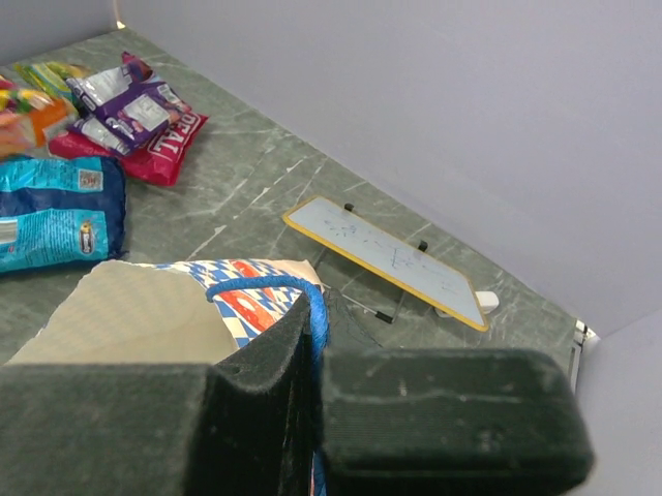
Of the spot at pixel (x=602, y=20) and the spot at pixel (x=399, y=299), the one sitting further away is the spot at pixel (x=399, y=299).
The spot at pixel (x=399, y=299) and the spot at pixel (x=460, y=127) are 29.3 cm apart.
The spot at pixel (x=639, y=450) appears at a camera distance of 53.0 cm.
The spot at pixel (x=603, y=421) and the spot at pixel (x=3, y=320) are 83.5 cm apart.
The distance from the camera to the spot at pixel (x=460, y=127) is 65.2 cm.
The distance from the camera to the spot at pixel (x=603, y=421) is 61.5 cm.
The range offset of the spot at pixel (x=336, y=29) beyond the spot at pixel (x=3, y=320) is 17.8 cm.
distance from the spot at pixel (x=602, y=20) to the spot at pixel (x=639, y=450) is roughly 54.8 cm
